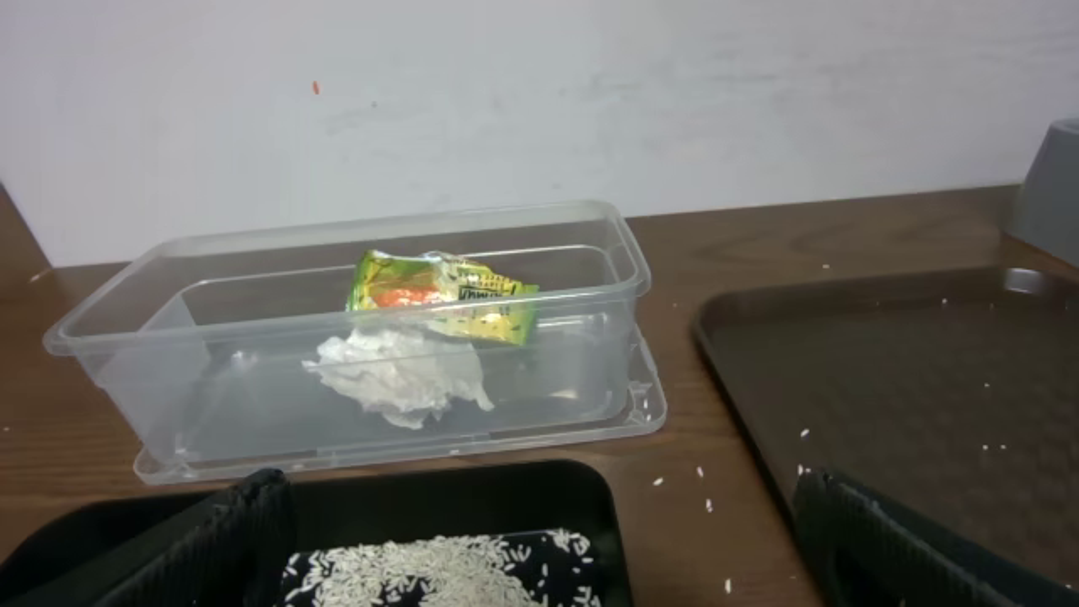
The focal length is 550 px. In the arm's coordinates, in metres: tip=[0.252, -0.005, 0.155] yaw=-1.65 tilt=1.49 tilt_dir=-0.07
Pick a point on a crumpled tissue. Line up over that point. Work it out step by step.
Crumpled tissue: at (402, 375)
Going straight down, the gripper lands: below the picture
Offset right in the picture ≈ -0.083 m
Offset up in the picture ≈ 0.172 m
Picture right, in the arm's axes = (cos(yaw), sin(yaw)) = (cos(-1.65), sin(-1.65)) = (-0.079, -0.997)
Picture up, in the arm's axes = (-sin(yaw), cos(yaw)) = (0.997, -0.079)
Move = offset right · picture right + offset up · picture up = -0.083 · (-0.079, -0.997) + 0.172 · (0.997, -0.079) = (0.178, 0.069) m
New position = tip + move = (0.252, -0.005) + (0.178, 0.069) = (0.430, 0.064) m
Length of the move = √(0.178² + 0.069²) = 0.191 m
Lined up before moving (within 0.02 m)? 0.191 ≥ 0.02, so no
